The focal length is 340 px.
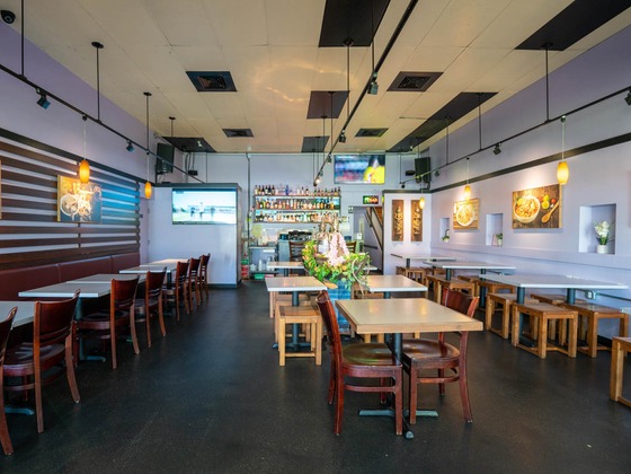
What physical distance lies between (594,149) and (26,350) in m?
7.06

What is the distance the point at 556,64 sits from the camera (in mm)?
5488

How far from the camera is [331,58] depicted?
492 cm

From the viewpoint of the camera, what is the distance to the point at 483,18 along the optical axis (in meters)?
4.13

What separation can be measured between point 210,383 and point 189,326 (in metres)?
2.13

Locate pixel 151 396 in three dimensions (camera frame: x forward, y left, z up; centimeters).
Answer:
(300, 152, -147)

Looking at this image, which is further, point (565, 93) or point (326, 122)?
point (326, 122)

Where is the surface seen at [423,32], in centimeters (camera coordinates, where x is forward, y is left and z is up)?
(435, -131, 255)

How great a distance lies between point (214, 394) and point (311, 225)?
7.65m

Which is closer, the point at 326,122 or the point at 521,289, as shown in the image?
the point at 521,289

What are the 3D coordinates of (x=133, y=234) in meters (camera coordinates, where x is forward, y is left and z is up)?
(7.34, 4.15, 0.06)

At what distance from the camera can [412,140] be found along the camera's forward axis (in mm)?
9492

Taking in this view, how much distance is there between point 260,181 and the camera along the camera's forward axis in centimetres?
1039

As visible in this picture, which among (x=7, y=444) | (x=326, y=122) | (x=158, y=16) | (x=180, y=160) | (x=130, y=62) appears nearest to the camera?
(x=7, y=444)

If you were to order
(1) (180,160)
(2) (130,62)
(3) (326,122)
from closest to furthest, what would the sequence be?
(2) (130,62), (3) (326,122), (1) (180,160)

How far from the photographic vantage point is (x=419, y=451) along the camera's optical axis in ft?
7.89

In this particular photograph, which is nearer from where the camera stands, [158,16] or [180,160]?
[158,16]

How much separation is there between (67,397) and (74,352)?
72cm

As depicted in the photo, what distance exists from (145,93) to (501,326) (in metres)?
7.26

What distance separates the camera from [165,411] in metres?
2.77

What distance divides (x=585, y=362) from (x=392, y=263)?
604 cm

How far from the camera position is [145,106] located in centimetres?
651

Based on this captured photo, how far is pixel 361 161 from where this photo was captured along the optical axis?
10613 millimetres
